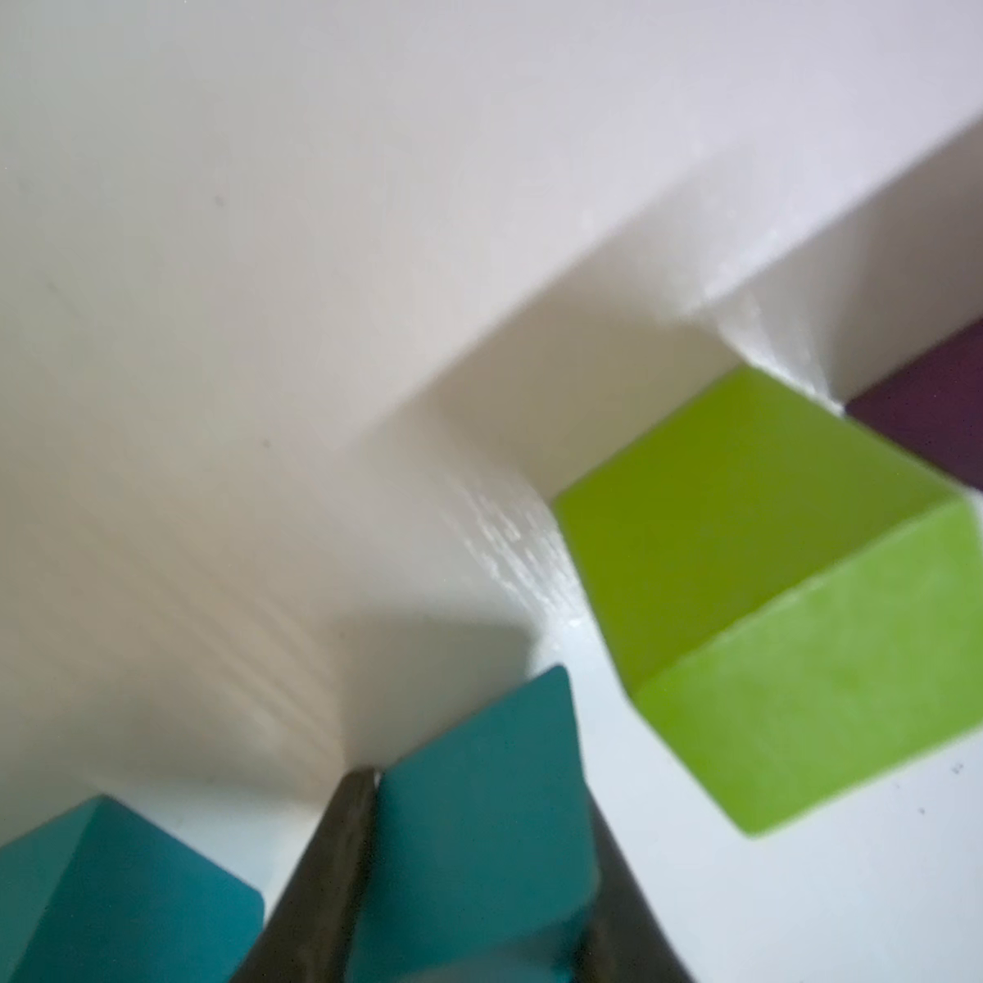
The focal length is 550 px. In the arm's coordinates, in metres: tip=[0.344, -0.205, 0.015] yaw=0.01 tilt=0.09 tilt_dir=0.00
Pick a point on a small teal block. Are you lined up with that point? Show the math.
Small teal block: pixel (483, 882)
Going straight down, the gripper lands at: (461, 781)
Gap right in the picture ~ 0.000 m
Gap up in the picture ~ 0.019 m, after correcting for the viewing angle (in raw pixels, the point is below the landing spot)
Picture right, in the arm's axes = (cos(yaw), sin(yaw)) = (cos(0.01), sin(0.01)) = (1.000, 0.010)
Picture up, in the arm's axes = (-sin(yaw), cos(yaw)) = (-0.010, 1.000)
Move = gap right * picture right + gap up * picture up = 0.000 * (1.000, 0.010) + 0.019 * (-0.010, 1.000) = (0.000, 0.019) m
Target = tip + move = (0.344, -0.205) + (0.000, 0.019) = (0.344, -0.186) m
Length of the move = sqrt(0.000**2 + 0.019**2) = 0.019 m
Lined up (within 0.02 m)? 0.019 < 0.02, so yes
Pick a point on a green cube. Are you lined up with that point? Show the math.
Green cube: pixel (778, 550)
Going straight down, the gripper lands at: (461, 781)
Gap right in the picture ~ 0.025 m
Gap up in the picture ~ 0.063 m
Picture right, in the arm's axes = (cos(yaw), sin(yaw)) = (cos(0.01), sin(0.01)) = (1.000, 0.010)
Picture up, in the arm's axes = (-sin(yaw), cos(yaw)) = (-0.010, 1.000)
Move = gap right * picture right + gap up * picture up = 0.025 * (1.000, 0.010) + 0.063 * (-0.010, 1.000) = (0.024, 0.063) m
Target = tip + move = (0.344, -0.205) + (0.024, 0.063) = (0.368, -0.142) m
Length of the move = sqrt(0.024**2 + 0.063**2) = 0.067 m
Lined up (within 0.02 m)? 0.067 >= 0.02, so no
